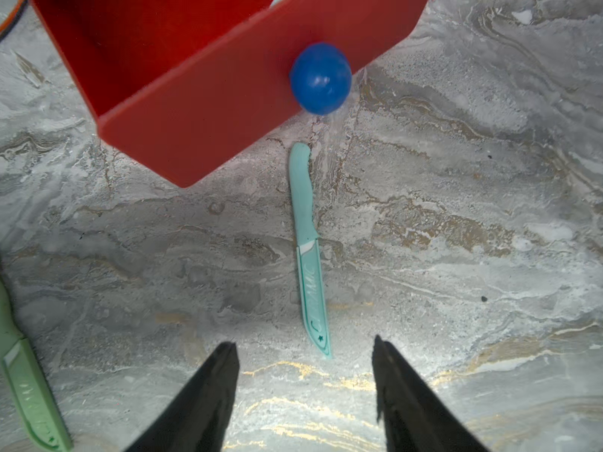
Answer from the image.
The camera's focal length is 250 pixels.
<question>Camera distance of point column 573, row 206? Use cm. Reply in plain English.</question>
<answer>About 21.8 centimeters.</answer>
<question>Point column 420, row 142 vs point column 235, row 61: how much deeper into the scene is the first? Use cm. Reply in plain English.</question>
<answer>That's about 14.1 centimeters.</answer>
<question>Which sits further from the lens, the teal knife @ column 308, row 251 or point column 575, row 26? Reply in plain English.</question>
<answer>Looks like point column 575, row 26.</answer>
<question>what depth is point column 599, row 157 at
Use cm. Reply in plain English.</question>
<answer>I'd say 22.6 centimeters.</answer>
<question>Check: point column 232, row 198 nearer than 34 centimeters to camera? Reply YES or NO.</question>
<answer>YES</answer>
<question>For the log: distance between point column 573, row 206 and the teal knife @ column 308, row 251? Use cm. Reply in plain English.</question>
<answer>I get 23.8 centimeters.</answer>
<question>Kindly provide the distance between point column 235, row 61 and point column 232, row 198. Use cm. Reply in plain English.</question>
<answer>I get 14.5 centimeters.</answer>
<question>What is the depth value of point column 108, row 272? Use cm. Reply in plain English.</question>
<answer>Looks like 21.9 centimeters.</answer>
